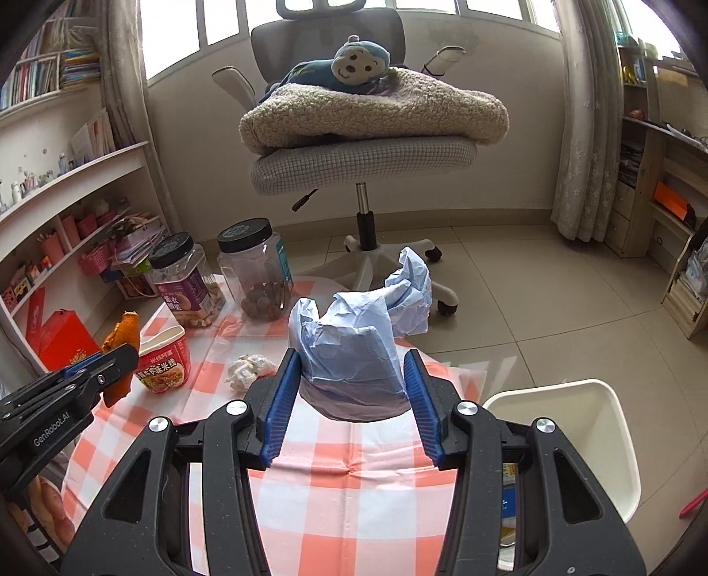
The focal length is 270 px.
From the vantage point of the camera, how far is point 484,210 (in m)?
1.203

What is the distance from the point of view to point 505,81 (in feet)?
2.700

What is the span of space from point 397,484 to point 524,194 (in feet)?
4.610

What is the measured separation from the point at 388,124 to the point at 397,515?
1.838 feet

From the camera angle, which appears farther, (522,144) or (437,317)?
(522,144)

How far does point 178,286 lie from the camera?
40.7 centimetres

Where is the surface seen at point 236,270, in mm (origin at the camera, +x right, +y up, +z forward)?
(-189, 31, 409)

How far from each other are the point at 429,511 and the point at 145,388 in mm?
469

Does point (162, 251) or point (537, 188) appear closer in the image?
point (162, 251)

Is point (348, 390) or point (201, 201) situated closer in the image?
point (348, 390)

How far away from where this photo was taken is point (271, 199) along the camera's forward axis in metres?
1.228

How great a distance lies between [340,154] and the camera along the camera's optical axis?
0.425 m

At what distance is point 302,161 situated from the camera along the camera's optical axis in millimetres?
427

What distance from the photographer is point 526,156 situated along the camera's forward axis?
1019mm

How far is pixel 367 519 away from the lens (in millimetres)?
197

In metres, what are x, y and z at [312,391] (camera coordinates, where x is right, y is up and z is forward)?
(-0.018, -0.044, 0.112)

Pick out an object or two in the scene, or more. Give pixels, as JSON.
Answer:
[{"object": "white trash bin", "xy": [571, 439]}]

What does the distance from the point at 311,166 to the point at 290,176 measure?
3.9cm
